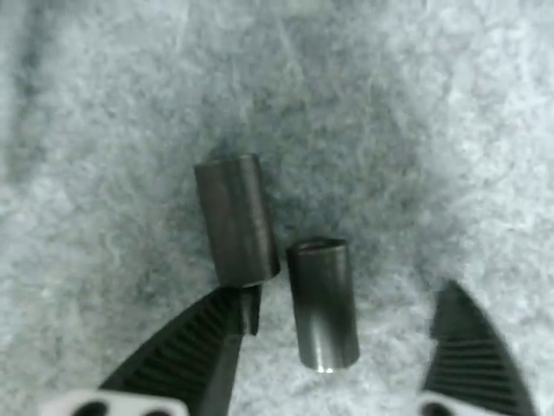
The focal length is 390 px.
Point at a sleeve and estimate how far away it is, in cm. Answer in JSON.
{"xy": [322, 299], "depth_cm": 10.0}
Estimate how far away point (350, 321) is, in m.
0.103
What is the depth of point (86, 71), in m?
0.102
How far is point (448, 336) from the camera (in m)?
0.097
